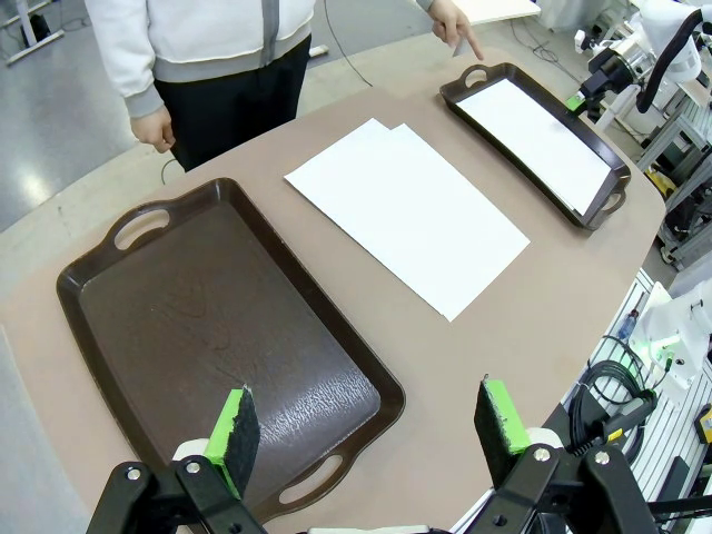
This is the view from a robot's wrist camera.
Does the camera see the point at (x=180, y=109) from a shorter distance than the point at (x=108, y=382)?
no
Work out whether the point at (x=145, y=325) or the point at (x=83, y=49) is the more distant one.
The point at (x=83, y=49) is further away.
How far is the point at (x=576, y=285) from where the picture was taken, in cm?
Maybe 58.8 centimetres.
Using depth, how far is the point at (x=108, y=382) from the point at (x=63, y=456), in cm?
Around 11.8 centimetres.
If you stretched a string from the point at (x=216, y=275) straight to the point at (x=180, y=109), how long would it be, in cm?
39.1 centimetres
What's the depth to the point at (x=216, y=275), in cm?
I'd say 48.6 centimetres.
